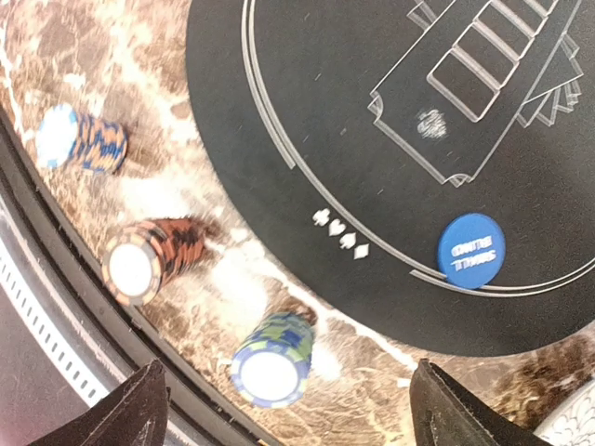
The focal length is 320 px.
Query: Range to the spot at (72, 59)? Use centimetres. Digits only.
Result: 21.4
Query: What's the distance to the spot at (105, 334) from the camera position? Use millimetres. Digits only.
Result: 217
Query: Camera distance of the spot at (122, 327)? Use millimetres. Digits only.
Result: 214
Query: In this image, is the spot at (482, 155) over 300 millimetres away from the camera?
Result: no
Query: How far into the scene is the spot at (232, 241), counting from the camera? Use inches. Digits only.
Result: 8.0
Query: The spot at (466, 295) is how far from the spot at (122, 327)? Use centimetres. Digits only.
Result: 24.9
